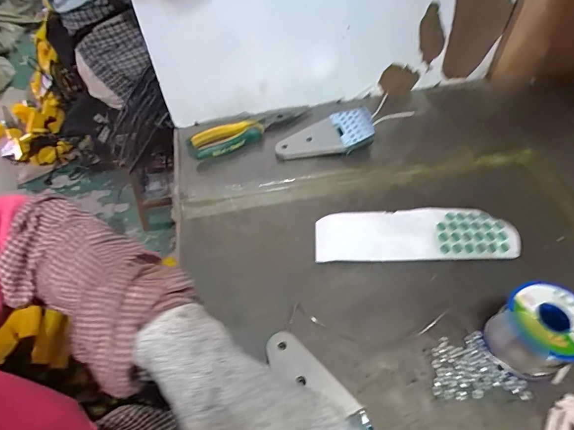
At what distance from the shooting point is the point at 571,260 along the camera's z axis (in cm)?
39.6

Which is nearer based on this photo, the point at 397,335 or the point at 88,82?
the point at 397,335

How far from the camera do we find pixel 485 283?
0.38 m

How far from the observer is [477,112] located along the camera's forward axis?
2.086ft

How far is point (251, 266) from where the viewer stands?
1.326 feet

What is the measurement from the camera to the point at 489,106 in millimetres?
630

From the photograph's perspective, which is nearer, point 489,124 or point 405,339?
point 405,339

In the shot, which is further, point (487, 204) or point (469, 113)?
point (469, 113)

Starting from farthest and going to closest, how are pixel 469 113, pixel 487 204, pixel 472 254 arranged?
pixel 469 113 → pixel 487 204 → pixel 472 254

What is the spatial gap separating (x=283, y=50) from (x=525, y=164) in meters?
0.41

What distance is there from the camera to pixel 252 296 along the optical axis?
14.87 inches

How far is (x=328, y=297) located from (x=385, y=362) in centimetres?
8.0

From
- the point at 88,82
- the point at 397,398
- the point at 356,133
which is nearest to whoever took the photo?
the point at 397,398

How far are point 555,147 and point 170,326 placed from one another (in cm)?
56.2

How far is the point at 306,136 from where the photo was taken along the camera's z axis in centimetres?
51.7

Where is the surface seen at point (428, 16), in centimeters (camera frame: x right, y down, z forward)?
(20.4, -28.6, 51.7)

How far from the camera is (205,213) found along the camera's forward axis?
1.461 feet

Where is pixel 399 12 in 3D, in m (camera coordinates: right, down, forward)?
(0.206, -0.373, 0.657)

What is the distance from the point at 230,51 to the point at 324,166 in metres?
0.24

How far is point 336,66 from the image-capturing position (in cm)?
70.8

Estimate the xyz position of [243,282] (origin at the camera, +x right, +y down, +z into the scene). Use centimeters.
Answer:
(-4.8, 7.4, 39.1)

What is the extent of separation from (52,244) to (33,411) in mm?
131

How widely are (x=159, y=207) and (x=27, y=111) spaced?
1.04 meters
